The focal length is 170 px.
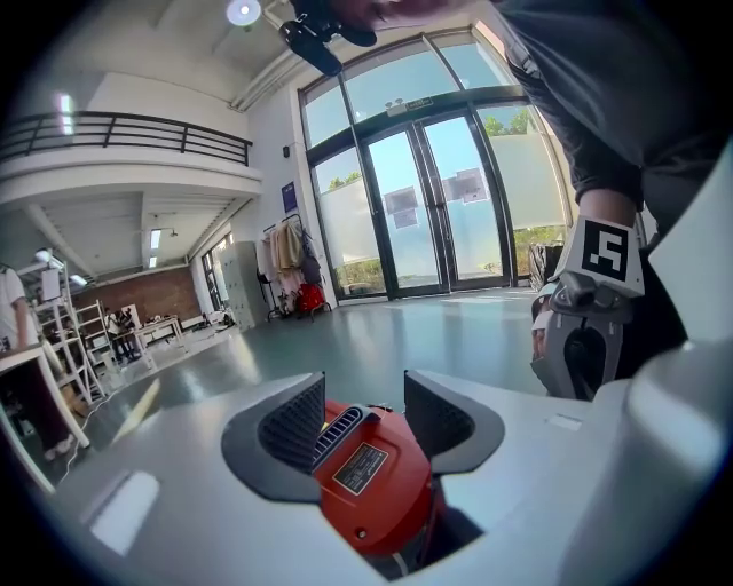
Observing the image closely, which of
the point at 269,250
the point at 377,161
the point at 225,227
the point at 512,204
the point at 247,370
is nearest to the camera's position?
the point at 247,370

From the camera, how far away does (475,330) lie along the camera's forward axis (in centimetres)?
113.7

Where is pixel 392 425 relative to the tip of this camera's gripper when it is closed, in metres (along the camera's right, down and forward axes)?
(0.028, 0.131, 0.092)

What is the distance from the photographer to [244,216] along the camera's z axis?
9.650 ft

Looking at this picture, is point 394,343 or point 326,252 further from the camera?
point 326,252

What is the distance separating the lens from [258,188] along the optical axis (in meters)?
2.56

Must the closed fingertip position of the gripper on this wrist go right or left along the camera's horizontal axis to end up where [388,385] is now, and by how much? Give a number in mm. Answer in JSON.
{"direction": "right", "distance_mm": 113}

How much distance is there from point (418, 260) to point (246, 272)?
2886 mm

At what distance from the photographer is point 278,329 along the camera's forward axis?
2210 mm

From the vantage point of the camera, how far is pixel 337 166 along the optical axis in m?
2.30

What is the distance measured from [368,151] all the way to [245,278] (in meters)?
2.86

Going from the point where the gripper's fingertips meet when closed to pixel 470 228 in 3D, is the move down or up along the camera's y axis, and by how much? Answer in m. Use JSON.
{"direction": "up", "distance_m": 0.809}

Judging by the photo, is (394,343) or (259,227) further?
(259,227)

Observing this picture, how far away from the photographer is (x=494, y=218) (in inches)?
66.78

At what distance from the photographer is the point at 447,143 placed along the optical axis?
165.9 cm

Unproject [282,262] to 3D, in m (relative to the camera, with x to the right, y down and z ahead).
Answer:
(-1.061, -0.359, 2.072)

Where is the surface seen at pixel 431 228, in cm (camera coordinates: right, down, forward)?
(80.8, -77.5, 200.5)

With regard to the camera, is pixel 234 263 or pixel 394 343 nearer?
pixel 394 343

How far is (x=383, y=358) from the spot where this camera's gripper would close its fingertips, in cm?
106.9

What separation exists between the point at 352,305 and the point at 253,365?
1.62m

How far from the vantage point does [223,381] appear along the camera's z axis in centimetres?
105.4

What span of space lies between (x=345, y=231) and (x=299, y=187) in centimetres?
97.6

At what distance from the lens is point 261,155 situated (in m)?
2.39

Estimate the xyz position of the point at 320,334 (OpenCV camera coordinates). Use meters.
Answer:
(-0.472, 0.456, 1.737)

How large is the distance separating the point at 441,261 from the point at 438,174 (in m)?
1.09

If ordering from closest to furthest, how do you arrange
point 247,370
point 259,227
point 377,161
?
1. point 247,370
2. point 377,161
3. point 259,227

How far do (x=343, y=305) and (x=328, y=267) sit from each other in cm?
64.7
